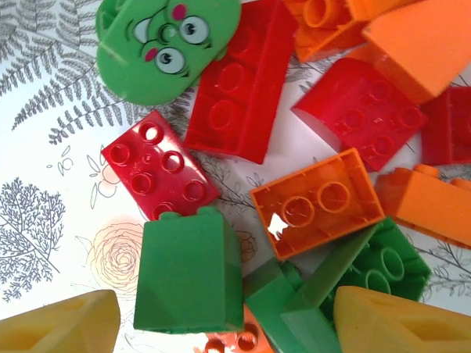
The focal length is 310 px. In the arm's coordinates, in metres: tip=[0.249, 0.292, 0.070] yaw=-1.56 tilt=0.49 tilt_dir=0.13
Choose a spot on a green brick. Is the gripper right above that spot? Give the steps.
Green brick: pixel (190, 292)
Spot straight below the gripper: (227, 299)
Error right in the picture ~ -0.012 m
Error up in the picture ~ 0.001 m
Picture right, in the arm's axes = (cos(yaw), sin(yaw)) = (cos(-1.56), sin(-1.56)) = (0.011, -1.000)
Picture up, in the arm's axes = (-sin(yaw), cos(yaw)) = (1.000, 0.011)
Move = error right * picture right + error up * picture up = -0.012 * (0.011, -1.000) + 0.001 * (1.000, 0.011) = (0.001, 0.012) m
New position = tip + move = (0.249, 0.292) + (0.001, 0.012) = (0.250, 0.304) m
Distance to move = sqrt(0.001**2 + 0.012**2) = 0.012 m
Lined up (within 0.02 m)? 0.012 < 0.02, so yes
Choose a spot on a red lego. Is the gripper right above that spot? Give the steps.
Red lego: pixel (233, 115)
Spot straight below the gripper: (227, 299)
Error right in the picture ~ 0.003 m
Error up in the picture ~ 0.065 m
Picture right, in the arm's axes = (cos(yaw), sin(yaw)) = (cos(-1.56), sin(-1.56)) = (0.011, -1.000)
Picture up, in the arm's axes = (-sin(yaw), cos(yaw)) = (1.000, 0.011)
Move = error right * picture right + error up * picture up = 0.003 * (0.011, -1.000) + 0.065 * (1.000, 0.011) = (0.065, -0.002) m
New position = tip + move = (0.249, 0.292) + (0.065, -0.002) = (0.314, 0.290) m
Distance to move = sqrt(0.065**2 + (-0.002)**2) = 0.065 m
Lined up (within 0.02 m)? 0.065 >= 0.02, so no
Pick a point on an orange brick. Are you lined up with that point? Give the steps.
Orange brick: pixel (327, 200)
Spot straight below the gripper: (227, 299)
Error right in the picture ~ 0.041 m
Error up in the picture ~ 0.031 m
Picture right, in the arm's axes = (cos(yaw), sin(yaw)) = (cos(-1.56), sin(-1.56)) = (0.011, -1.000)
Picture up, in the arm's axes = (-sin(yaw), cos(yaw)) = (1.000, 0.011)
Move = error right * picture right + error up * picture up = 0.041 * (0.011, -1.000) + 0.031 * (1.000, 0.011) = (0.031, -0.041) m
New position = tip + move = (0.249, 0.292) + (0.031, -0.041) = (0.280, 0.251) m
Distance to move = sqrt(0.031**2 + (-0.041)**2) = 0.051 m
Lined up (within 0.02 m)? 0.051 >= 0.02, so no
